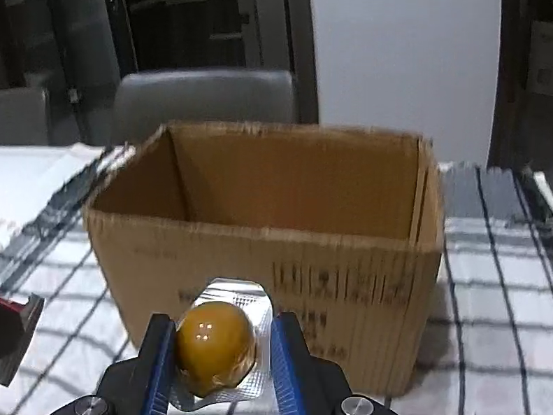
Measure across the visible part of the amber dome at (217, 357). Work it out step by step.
Real span ≈ 2.7 cm
Edges: (208, 300), (223, 391)
Span in the image = √((223 - 208)² + (391 - 300)²) = 92 px
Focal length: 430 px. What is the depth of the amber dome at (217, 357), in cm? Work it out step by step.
Distance from the camera = focal length × real span / span in the image = 430 × 2.7 / 92 = 12.6 cm
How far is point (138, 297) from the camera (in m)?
0.313
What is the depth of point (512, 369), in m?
0.279
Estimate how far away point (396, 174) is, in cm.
33.7
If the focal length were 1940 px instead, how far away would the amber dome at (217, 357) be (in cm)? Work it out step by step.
Distance from the camera = focal length × real span / span in the image = 1940 × 2.7 / 92 = 56.9 cm
